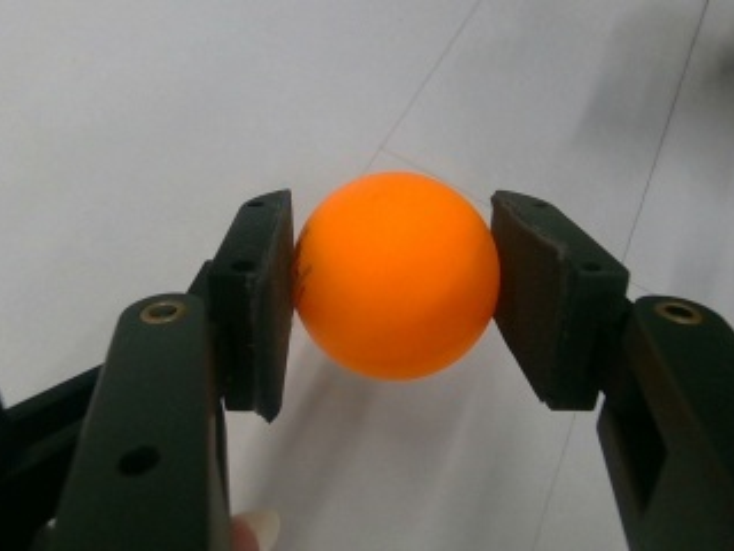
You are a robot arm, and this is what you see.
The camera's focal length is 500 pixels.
Could you estimate how far the spot at (x=473, y=373) is from the camera?
a. 14.7 centimeters
b. 7.1 centimeters
a. 14.7 centimeters
what is distance of the spot at (x=145, y=207) to the camera
a. 6.9 centimeters
b. 15.2 centimeters
b. 15.2 centimeters
Which of the spot at (x=411, y=306) and the spot at (x=567, y=175) is at the front, depth-wise?
a. the spot at (x=411, y=306)
b. the spot at (x=567, y=175)
a. the spot at (x=411, y=306)
What's the depth of the spot at (x=193, y=180) in this frame?
a. 43.9 centimeters
b. 15.8 centimeters
c. 26.4 centimeters
d. 9.5 centimeters
b. 15.8 centimeters
Estimate the distance from the camera to the spot at (x=567, y=258).
a. 3.3 centimeters
b. 6.8 centimeters
c. 14.1 centimeters
b. 6.8 centimeters
How far is the spot at (x=19, y=152) from where the picture was taken?
a. 6.7 centimeters
b. 15.2 centimeters
c. 10.1 centimeters
b. 15.2 centimeters
